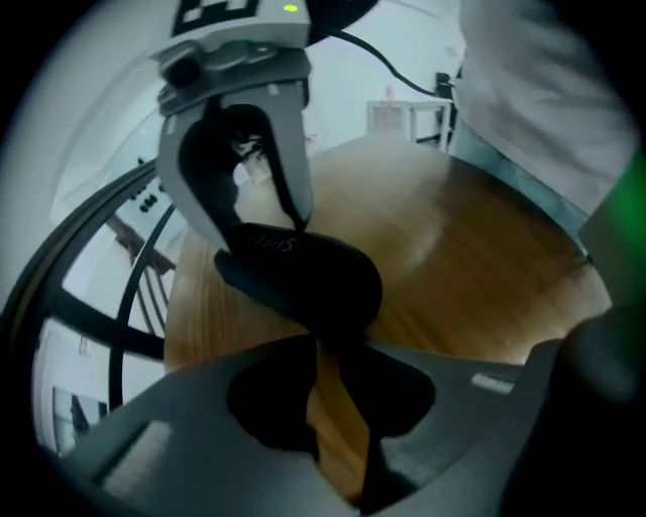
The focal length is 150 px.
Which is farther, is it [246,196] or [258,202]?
[246,196]

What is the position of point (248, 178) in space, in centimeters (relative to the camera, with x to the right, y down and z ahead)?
(-165.0, -176.8, 285.4)

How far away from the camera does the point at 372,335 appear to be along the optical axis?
10.3 centimetres

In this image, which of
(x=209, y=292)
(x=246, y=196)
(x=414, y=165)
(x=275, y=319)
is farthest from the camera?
(x=246, y=196)

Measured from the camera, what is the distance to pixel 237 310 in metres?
0.15

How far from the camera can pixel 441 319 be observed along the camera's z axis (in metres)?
0.09

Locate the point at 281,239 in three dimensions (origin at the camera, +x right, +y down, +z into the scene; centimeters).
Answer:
(-3.0, -1.3, 9.9)

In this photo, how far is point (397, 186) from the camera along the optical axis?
0.614 feet

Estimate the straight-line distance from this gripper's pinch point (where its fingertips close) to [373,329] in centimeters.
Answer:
2.9

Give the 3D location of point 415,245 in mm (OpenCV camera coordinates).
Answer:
(86, -13, 132)

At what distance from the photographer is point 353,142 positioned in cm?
32.6

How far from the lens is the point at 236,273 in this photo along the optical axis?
0.11m

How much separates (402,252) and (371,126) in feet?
6.85

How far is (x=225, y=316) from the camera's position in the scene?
0.15m

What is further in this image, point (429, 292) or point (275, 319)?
point (275, 319)

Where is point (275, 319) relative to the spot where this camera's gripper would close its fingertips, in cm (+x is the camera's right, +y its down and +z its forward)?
(-5.4, 0.2, 2.2)

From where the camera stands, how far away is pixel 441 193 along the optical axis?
15.9 cm

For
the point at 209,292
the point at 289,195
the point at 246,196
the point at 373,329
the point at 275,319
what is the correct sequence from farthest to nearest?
the point at 246,196
the point at 209,292
the point at 275,319
the point at 373,329
the point at 289,195

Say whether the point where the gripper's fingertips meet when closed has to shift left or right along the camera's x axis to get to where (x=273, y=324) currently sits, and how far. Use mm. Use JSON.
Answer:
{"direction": "left", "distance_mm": 56}

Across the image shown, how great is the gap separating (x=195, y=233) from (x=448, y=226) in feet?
1.60

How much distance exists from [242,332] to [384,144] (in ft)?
1.37

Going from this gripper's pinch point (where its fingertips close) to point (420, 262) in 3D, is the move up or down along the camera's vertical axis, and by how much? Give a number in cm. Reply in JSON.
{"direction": "up", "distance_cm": 5.1}

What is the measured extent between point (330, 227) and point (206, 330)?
19.6 cm

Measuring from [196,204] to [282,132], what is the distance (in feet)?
0.21

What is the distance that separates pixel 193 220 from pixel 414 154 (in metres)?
0.34

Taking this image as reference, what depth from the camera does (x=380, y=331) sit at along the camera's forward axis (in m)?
0.10

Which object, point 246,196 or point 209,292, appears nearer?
point 209,292
